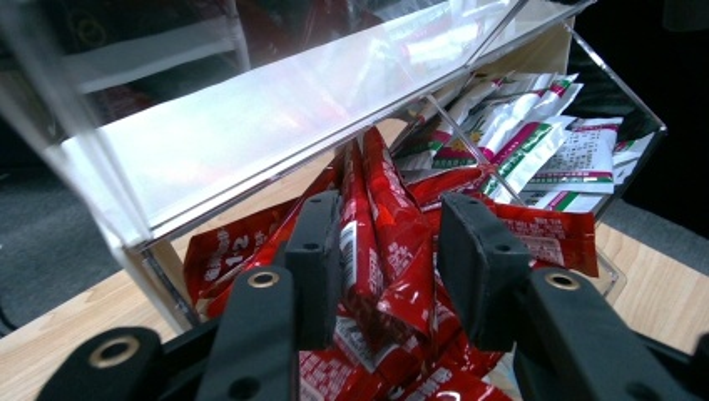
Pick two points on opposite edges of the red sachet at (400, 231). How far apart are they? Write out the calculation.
Real size ≈ 1.5 cm
Opposite edges: (376, 234), (431, 229)
Size in the image = √((431 − 376)² + (234 − 229)²) = 55 px
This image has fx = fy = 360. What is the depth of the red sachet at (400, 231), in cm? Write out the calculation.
Distance from the camera = focal length × real size ÷ size in the image = 360 × 1.5 ÷ 55 = 9.8 cm
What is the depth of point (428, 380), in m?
0.100
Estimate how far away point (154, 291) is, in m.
0.100
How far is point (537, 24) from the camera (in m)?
0.192
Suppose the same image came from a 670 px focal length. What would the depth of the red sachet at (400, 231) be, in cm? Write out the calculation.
Distance from the camera = focal length × real size ÷ size in the image = 670 × 1.5 ÷ 55 = 18.3 cm
